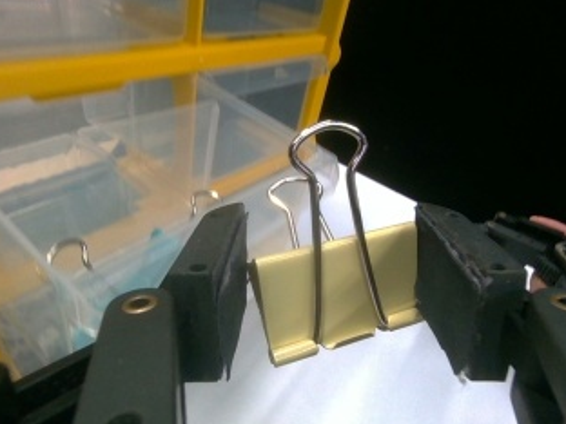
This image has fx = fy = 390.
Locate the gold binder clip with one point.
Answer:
(334, 292)
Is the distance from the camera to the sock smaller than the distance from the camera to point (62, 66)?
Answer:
Not found
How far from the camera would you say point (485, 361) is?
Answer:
0.067m
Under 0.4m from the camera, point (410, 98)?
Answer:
No
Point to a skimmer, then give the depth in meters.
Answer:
Not found
